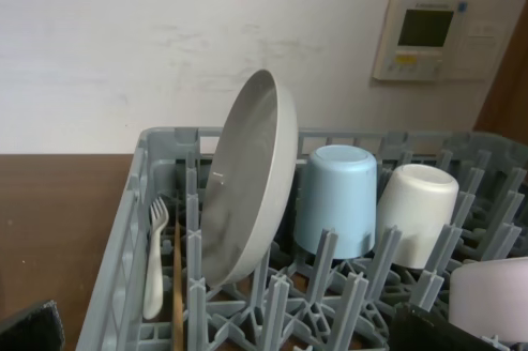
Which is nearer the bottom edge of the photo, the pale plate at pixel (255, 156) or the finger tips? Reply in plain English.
The finger tips are nearer the bottom of the photo than the pale plate at pixel (255, 156).
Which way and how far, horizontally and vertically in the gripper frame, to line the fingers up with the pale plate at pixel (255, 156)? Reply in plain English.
Move the gripper 2.6 centimetres right and 3.1 centimetres down.
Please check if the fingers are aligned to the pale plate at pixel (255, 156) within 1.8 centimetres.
Nope.
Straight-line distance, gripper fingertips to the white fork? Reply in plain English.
It measures 32.1 centimetres.
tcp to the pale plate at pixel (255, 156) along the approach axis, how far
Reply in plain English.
Approximately 22.8 centimetres.
